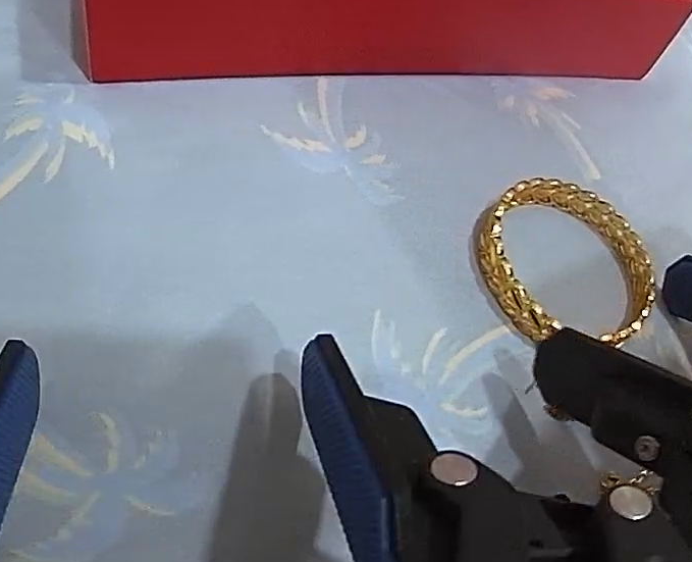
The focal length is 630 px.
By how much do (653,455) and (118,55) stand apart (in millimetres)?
170

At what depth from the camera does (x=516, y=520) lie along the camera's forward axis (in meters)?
0.076

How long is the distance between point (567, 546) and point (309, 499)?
6.0 centimetres

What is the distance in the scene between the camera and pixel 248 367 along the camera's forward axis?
137 mm

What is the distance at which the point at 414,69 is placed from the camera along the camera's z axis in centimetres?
20.7

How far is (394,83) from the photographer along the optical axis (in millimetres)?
205

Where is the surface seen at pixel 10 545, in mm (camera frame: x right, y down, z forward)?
(-60, 54, 102)

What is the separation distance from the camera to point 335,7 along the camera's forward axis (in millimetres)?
171

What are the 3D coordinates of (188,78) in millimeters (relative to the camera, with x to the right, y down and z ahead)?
(-48, -63, 182)

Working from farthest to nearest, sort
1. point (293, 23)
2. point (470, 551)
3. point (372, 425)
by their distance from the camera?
1. point (293, 23)
2. point (372, 425)
3. point (470, 551)

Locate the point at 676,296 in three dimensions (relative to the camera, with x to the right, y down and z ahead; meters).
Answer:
(0.105, 0.008, 0.178)

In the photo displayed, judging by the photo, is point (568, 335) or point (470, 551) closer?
point (470, 551)

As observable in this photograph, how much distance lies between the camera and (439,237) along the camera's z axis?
17.3cm

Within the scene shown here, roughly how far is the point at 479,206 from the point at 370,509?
117 millimetres

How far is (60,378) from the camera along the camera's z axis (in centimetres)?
12.3

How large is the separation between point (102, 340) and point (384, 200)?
86 millimetres

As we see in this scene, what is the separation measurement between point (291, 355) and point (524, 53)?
145 millimetres

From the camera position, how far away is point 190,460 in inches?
4.83

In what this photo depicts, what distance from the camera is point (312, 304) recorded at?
0.151 meters

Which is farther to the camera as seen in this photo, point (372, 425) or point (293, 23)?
point (293, 23)

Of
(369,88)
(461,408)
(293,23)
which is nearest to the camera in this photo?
(461,408)

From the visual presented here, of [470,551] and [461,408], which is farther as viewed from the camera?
[461,408]

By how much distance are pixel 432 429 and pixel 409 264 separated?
0.045m
